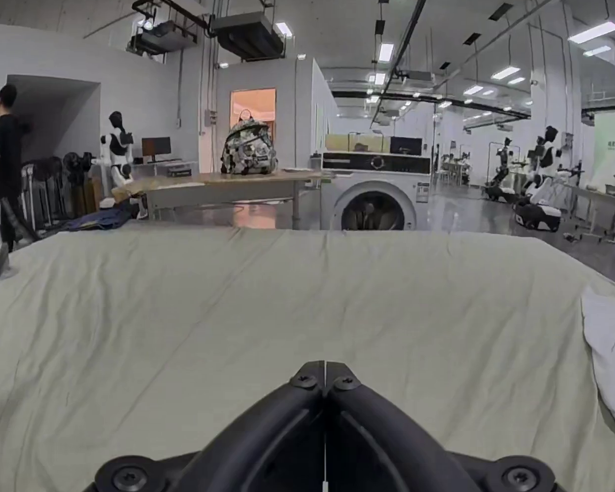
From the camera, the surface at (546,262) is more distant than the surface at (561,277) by 0.3 ft.
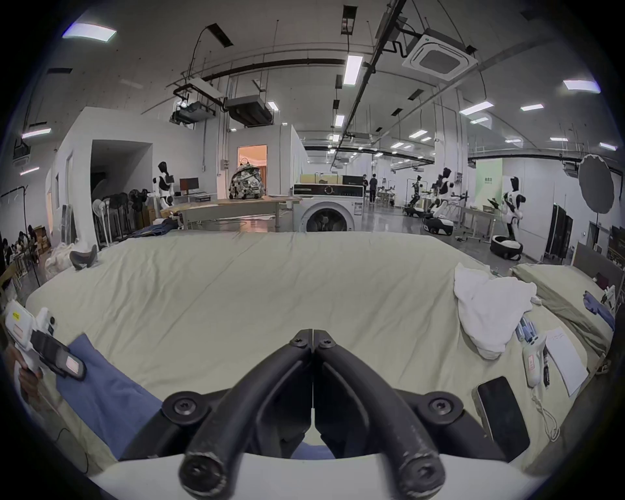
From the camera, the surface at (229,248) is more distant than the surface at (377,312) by 1.2 ft.
